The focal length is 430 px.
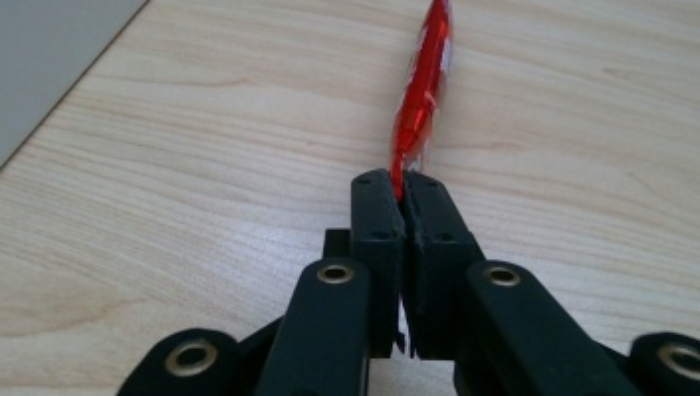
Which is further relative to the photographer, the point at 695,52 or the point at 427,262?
the point at 695,52

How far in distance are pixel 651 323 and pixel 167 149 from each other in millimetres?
174

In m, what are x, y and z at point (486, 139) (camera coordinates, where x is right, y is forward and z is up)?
(0.055, 0.171, 0.023)

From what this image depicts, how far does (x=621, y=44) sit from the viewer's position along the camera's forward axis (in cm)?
21.3

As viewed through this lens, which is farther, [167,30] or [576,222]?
[167,30]

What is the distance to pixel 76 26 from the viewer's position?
6.44 inches

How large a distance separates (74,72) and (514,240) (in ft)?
0.582

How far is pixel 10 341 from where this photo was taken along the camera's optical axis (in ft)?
0.391

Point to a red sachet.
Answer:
(423, 86)

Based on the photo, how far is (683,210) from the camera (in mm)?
159

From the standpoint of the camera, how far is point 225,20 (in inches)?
7.89

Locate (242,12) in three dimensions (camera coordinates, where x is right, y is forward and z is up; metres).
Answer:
(-0.051, 0.205, 0.088)

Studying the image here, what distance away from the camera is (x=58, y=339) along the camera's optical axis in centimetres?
12.0

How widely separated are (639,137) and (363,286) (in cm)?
16.6

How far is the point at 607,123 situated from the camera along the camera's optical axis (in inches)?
7.14

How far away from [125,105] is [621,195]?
0.194 metres

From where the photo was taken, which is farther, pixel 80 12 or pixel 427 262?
pixel 80 12

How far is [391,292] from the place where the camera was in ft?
0.268
